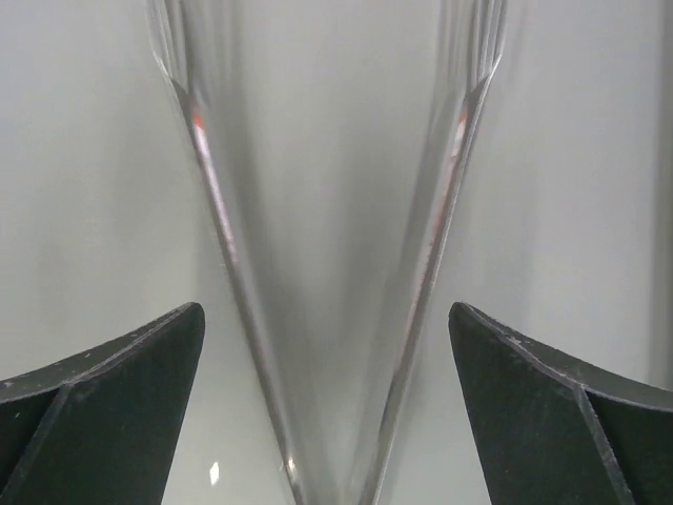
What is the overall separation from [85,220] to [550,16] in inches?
9.16

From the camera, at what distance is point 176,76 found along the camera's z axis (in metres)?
0.186

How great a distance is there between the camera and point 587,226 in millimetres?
189

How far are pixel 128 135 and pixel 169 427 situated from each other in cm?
13.3

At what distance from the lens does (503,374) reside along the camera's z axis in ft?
0.345

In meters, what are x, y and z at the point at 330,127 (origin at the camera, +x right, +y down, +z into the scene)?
(-0.003, -0.058, 0.187)

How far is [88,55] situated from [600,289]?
10.17 inches

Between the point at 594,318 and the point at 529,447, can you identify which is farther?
the point at 594,318

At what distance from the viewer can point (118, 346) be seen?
9.9 cm

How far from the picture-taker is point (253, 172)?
187mm

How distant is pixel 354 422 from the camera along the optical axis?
0.189 m

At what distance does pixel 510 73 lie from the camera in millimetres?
187

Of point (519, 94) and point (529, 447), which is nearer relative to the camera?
point (529, 447)

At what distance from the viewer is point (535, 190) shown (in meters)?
0.188

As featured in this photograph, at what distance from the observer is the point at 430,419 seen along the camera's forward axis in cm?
19.0

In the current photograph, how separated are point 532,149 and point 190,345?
0.548ft

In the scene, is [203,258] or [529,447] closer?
[529,447]

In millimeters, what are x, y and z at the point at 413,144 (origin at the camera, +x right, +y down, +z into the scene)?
(35, -51, 187)

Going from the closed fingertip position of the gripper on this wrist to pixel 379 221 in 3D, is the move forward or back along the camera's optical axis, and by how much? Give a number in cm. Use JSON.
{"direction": "forward", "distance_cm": 3.9}

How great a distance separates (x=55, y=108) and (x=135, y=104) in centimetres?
3.7

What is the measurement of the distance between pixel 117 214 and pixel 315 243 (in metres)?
0.092

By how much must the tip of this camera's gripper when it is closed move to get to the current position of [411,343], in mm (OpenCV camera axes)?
(38, 20, 40)

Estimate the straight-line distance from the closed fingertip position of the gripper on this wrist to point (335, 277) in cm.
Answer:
4.1

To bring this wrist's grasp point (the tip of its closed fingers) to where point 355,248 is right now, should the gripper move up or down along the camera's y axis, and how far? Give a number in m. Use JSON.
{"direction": "up", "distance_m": 0.023}

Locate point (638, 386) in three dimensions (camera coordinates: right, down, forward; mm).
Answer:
(60, 26, 80)
